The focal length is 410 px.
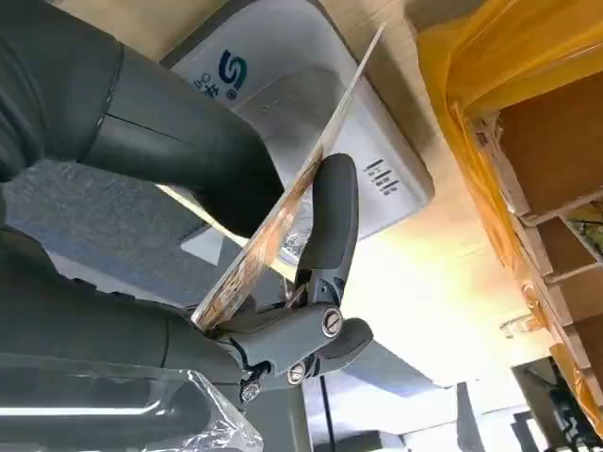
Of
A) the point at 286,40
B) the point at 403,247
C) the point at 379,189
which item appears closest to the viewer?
the point at 286,40

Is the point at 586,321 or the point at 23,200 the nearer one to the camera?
the point at 586,321

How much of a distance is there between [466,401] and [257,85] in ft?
12.175

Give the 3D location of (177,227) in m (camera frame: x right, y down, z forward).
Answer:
(-0.429, 0.005, 1.396)

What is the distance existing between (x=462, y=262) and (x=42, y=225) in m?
1.358

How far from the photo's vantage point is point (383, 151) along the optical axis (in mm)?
160

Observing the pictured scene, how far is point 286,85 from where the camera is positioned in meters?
0.141

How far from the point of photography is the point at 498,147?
0.110 metres

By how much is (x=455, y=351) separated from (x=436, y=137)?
0.338m

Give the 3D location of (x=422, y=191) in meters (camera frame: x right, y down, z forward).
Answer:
(0.053, -0.015, 0.181)

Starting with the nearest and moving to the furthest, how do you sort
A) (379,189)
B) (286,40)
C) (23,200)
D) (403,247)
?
1. (286,40)
2. (379,189)
3. (403,247)
4. (23,200)

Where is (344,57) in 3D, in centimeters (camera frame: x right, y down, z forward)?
(1.4, -5.6, 13.5)

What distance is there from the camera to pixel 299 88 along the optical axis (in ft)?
0.465

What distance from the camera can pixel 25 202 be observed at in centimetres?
119.0

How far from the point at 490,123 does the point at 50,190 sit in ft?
4.356

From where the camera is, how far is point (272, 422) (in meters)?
1.060

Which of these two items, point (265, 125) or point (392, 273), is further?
point (392, 273)

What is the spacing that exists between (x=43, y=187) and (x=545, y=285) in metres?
1.329

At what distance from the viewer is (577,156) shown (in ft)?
0.386

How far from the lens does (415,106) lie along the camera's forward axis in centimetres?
18.2

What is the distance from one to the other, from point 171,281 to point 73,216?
0.507 meters

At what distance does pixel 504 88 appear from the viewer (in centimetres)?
11.0

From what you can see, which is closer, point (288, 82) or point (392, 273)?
point (288, 82)
